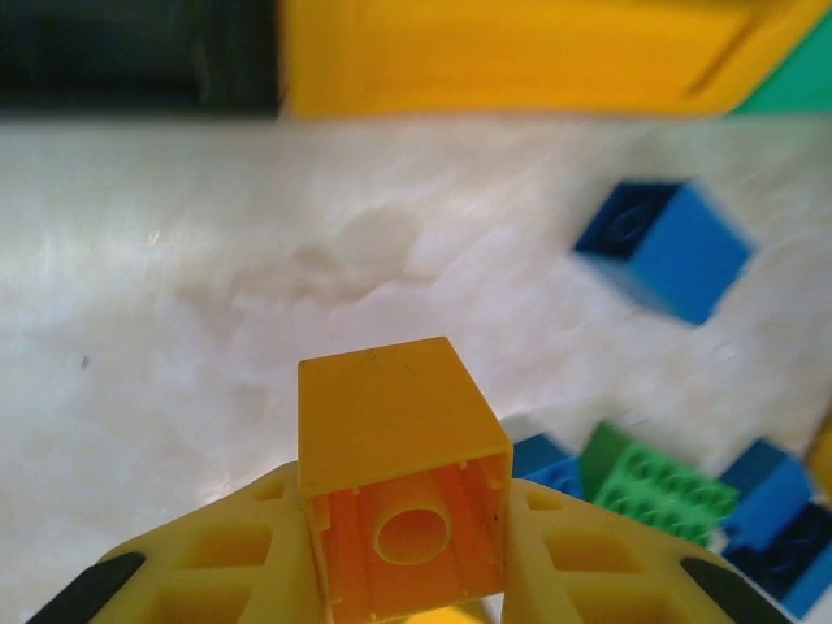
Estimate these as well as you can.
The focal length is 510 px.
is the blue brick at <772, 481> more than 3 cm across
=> Yes.
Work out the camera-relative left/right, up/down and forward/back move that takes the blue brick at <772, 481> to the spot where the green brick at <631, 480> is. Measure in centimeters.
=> left 7.4 / up 1.0 / back 2.8
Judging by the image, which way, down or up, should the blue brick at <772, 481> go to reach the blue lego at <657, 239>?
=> up
